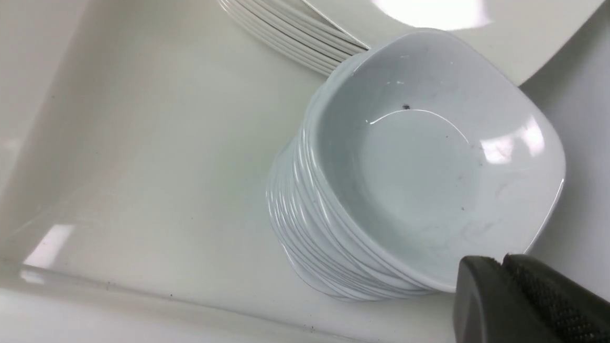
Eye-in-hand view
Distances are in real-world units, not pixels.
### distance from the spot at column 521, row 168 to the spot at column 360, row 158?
8.9 cm

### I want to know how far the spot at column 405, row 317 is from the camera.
35.2 cm

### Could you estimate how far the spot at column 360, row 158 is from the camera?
25.9 cm

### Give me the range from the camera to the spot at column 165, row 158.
35.2 cm

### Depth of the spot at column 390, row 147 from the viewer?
26.6 cm

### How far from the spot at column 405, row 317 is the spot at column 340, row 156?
16.5 cm

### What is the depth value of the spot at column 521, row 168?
26.1 cm

